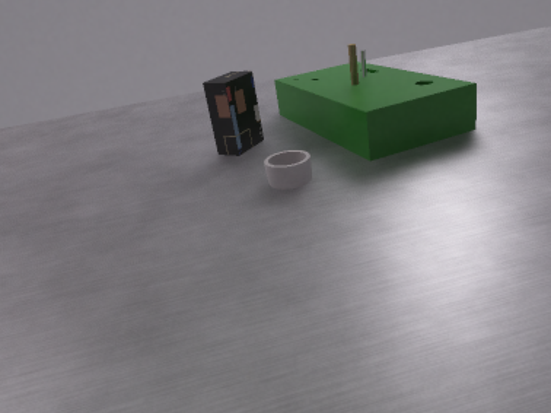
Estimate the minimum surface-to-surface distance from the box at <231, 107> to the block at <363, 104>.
4.1 cm

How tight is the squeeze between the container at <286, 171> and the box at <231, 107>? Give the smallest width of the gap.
6.0 cm

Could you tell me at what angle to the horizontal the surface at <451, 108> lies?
90 degrees

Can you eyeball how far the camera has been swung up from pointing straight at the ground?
65 degrees

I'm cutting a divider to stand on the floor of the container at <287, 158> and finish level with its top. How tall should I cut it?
1.2 cm

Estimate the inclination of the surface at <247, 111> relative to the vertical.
0 degrees

